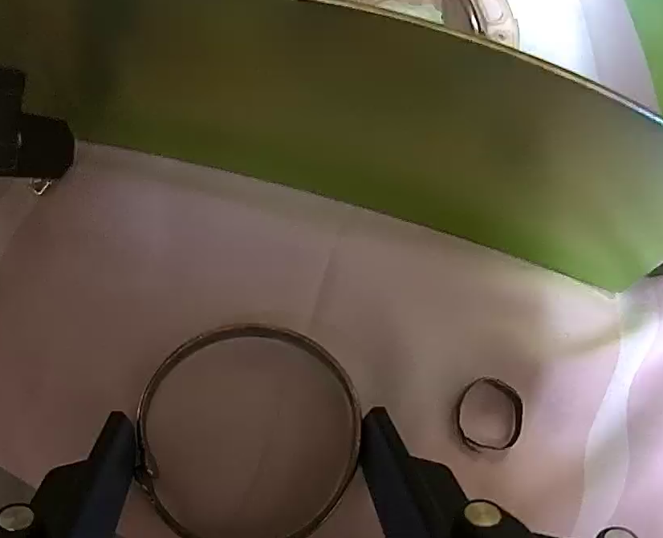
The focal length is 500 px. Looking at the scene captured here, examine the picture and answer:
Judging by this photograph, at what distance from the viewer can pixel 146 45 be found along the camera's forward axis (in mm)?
106

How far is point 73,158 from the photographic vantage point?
14.9 cm

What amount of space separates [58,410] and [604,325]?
167mm

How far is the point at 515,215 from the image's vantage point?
0.132 meters

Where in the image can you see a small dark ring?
(487,414)

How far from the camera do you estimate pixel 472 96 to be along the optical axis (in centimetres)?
9.9

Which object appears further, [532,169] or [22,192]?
[22,192]

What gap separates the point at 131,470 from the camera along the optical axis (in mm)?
105

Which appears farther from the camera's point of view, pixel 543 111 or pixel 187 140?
pixel 187 140

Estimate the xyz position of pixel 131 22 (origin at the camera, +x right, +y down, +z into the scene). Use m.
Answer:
(-0.045, -0.059, 0.099)

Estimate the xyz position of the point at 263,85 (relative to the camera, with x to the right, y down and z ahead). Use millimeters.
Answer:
(-15, -44, 113)

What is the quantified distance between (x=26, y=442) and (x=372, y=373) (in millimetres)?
98

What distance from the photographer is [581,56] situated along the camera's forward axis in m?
0.201

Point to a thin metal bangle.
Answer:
[250, 334]

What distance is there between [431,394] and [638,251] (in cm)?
7.5

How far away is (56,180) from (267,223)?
0.074 m

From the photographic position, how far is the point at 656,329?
14.3 cm

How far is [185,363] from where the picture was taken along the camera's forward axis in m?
0.126
